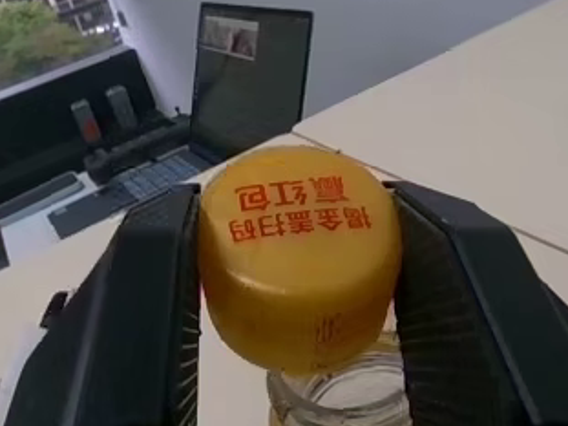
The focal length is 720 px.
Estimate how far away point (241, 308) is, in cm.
8.4
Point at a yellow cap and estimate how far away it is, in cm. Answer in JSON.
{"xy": [296, 223], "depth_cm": 8.8}
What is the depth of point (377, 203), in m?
0.090
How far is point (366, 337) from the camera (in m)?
0.087
